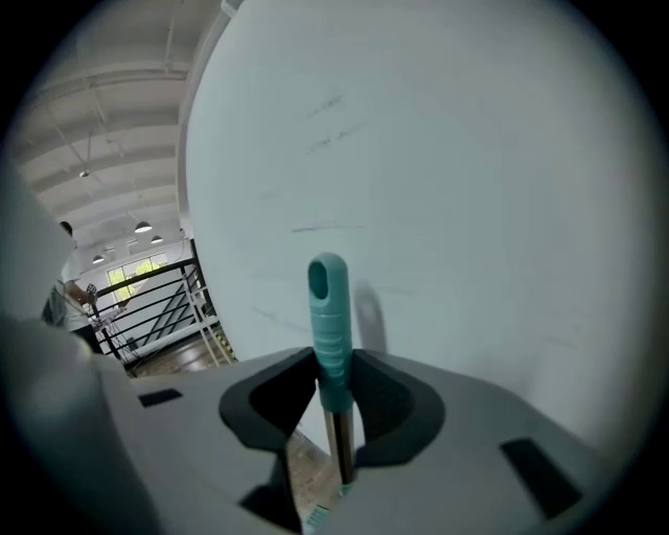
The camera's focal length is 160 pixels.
**Question:** Give me the difference in range between the spot at pixel (x=267, y=348) and the spot at pixel (x=340, y=136), the first being farther.
A) 12.4 inches
B) 17.4 inches
C) 8.8 inches
**Answer:** C) 8.8 inches

**Question:** what is distance of the ribbed teal grip at (x=328, y=324) to the camera
A) 1.9 inches
B) 3.5 inches
C) 6.5 inches
**Answer:** B) 3.5 inches

**Question:** How much distance lies between the ribbed teal grip at (x=328, y=324) and the spot at pixel (x=340, y=136), point to point?
A) 4.8 inches
B) 16.3 inches
C) 8.8 inches
D) 30.2 inches
**Answer:** A) 4.8 inches

**Question:** Work out how far the spot at pixel (x=471, y=211) is from the camera's viewpoint.
A) 2.3 inches
B) 3.4 inches
**Answer:** A) 2.3 inches

**Question:** With the spot at pixel (x=438, y=255) as zero, what's the depth of the spot at pixel (x=339, y=212)?
A) 0.4 inches
B) 0.7 inches
C) 1.3 inches
**Answer:** C) 1.3 inches

**Question:** what is distance of the spot at pixel (x=381, y=190) to the camera
A) 1.7 inches
B) 6.4 inches
C) 0.8 inches
D) 3.3 inches
**Answer:** D) 3.3 inches

